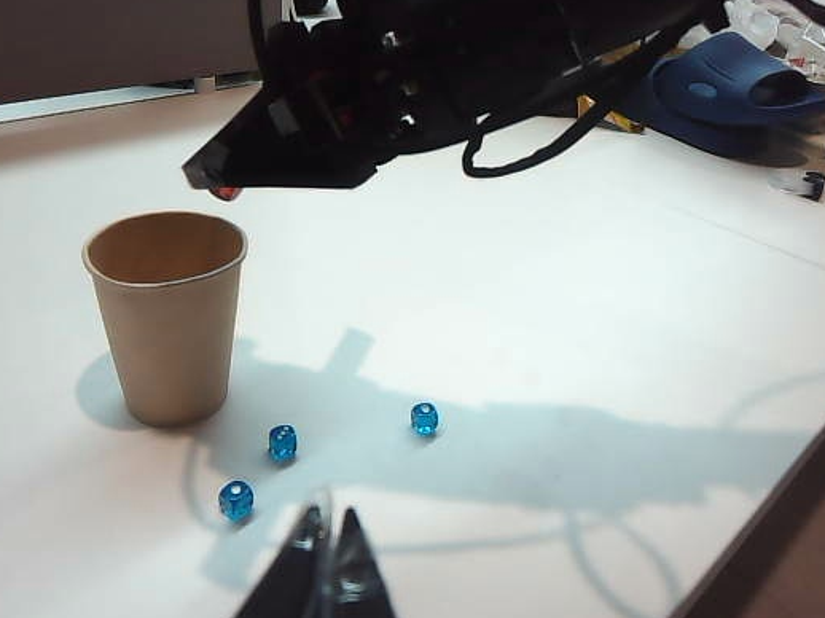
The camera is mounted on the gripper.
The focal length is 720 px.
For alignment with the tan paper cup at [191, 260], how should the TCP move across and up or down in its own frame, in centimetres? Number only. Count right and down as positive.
(-10.6, 11.7)

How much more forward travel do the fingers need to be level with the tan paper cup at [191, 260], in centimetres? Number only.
27.3

